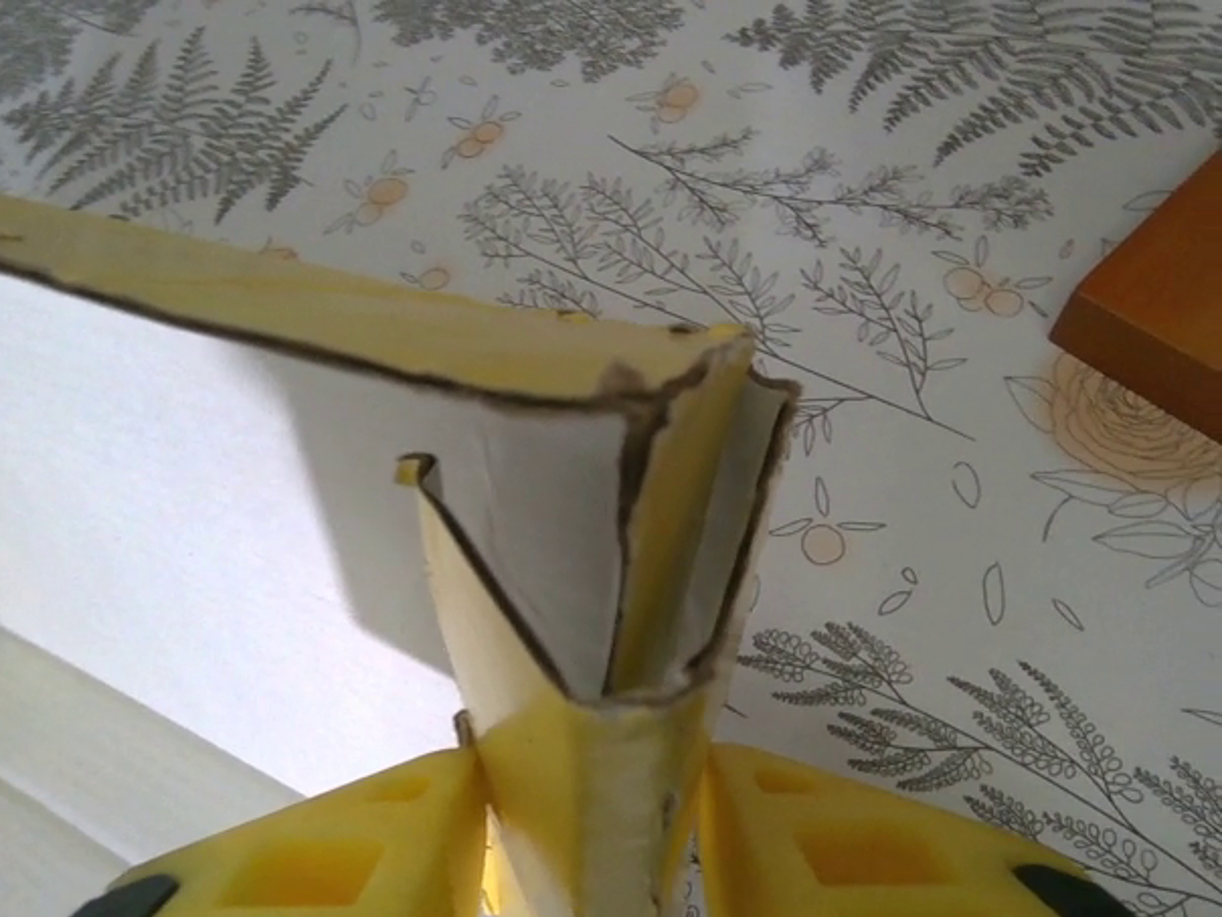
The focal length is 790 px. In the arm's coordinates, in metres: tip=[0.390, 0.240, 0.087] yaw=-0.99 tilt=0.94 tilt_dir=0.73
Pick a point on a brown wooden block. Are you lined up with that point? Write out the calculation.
Brown wooden block: pixel (1144, 318)
Where the gripper would land if lowered straight down: (590, 786)
Gap right in the image ≈ 0.109 m
Gap up in the image ≈ 0.091 m
Image right, in the arm's axes = (cos(yaw), sin(yaw)) = (cos(-0.99), sin(-0.99)) = (0.549, -0.836)
Image up, in the arm's axes = (-sin(yaw), cos(yaw)) = (0.836, 0.549)
Move = gap right × image right + gap up × image up = 0.109 × (0.549, -0.836) + 0.091 × (0.836, 0.549) = (0.136, -0.041) m
New position = tip + move = (0.390, 0.240) + (0.136, -0.041) = (0.526, 0.199) m
Length of the move = √(0.136² + (-0.041)²) = 0.142 m
Lined up (within 0.02 m)? 0.142 ≥ 0.02, so no
